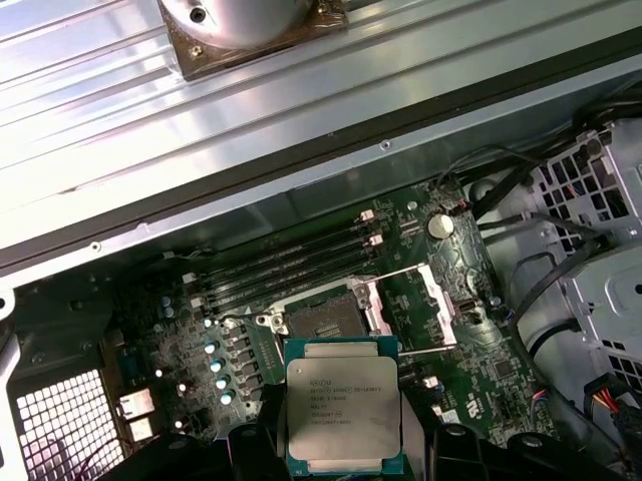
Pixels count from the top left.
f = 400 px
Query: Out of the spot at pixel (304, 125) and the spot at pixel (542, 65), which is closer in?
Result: The spot at pixel (542, 65)
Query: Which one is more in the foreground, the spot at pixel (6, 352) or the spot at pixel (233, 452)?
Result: The spot at pixel (233, 452)
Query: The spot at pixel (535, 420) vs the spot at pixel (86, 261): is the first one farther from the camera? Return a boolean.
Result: True
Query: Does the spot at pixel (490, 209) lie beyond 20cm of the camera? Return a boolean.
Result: True
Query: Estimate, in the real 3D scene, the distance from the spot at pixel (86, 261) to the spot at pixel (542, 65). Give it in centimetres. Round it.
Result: 23cm
